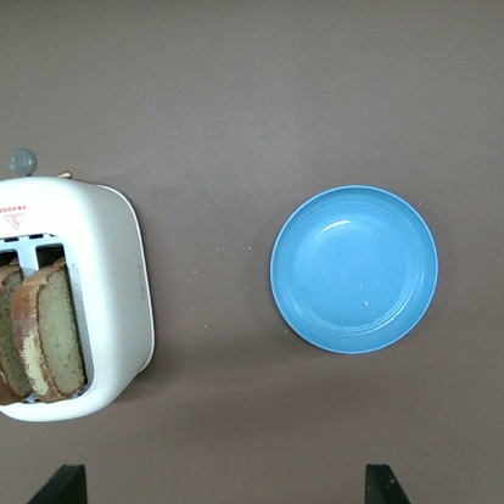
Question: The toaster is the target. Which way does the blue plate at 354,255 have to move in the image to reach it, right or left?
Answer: left

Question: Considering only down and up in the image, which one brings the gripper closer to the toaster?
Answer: up

